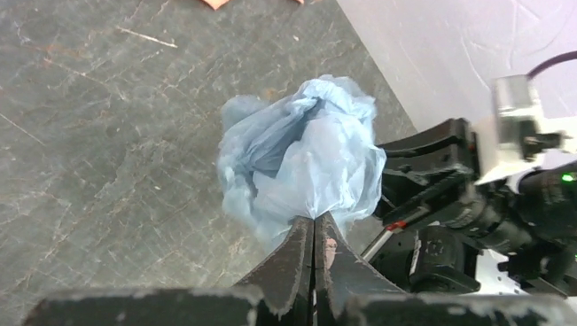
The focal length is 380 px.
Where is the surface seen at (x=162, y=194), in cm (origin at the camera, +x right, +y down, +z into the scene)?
(-13.6, 3.5, 42.7)

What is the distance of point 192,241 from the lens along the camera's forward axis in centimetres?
42.7

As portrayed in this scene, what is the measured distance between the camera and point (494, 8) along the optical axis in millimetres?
566

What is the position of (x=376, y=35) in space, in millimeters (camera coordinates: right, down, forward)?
(165, -239, 713)

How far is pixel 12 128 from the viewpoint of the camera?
376mm

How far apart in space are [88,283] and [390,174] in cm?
29.2

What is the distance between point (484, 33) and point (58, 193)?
2.031 feet

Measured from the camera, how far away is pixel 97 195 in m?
0.393

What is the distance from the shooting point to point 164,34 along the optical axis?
49.3cm

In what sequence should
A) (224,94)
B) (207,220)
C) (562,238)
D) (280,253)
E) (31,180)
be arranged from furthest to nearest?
(224,94) > (207,220) > (31,180) > (562,238) > (280,253)

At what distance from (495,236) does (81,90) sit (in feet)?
1.419

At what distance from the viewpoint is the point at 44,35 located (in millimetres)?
418

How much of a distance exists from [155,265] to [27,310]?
0.353ft

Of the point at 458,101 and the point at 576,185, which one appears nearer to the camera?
the point at 576,185

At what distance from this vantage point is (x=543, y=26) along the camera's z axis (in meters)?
0.532

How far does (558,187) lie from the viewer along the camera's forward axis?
0.909 ft

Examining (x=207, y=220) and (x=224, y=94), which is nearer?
(x=207, y=220)

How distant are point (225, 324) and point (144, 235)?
1.321ft

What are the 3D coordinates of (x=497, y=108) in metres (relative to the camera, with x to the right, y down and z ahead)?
(0.143, -0.037, 0.251)

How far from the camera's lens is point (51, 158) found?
38.5 centimetres

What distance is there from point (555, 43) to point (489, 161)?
40.0cm

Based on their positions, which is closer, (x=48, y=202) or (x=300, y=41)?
(x=48, y=202)

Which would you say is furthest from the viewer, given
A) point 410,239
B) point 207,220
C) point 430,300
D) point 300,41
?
point 300,41
